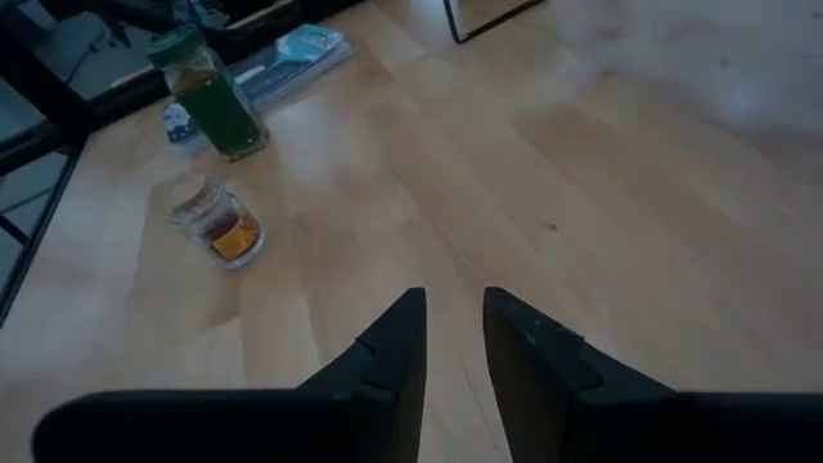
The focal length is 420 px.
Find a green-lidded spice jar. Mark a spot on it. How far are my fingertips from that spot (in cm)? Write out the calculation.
Where the fingertips would meet: pixel (456, 305), depth: about 10.9 cm
Green-lidded spice jar: pixel (203, 88), depth: about 33.7 cm
Ahead = object depth - fingertip depth = 33.7 - 10.9 = 22.8 cm
Right of the fingertips: about -18.3 cm
Down from the fingertips: about -13.6 cm
Straight-line distance = sqrt(ahead^2 + right^2 + down^2) = sqrt(22.8^2 + (-18.3)^2 + (-13.6)^2) = 32.2 cm
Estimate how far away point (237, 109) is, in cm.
35.8
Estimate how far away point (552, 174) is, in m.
0.26
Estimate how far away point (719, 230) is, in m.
0.20
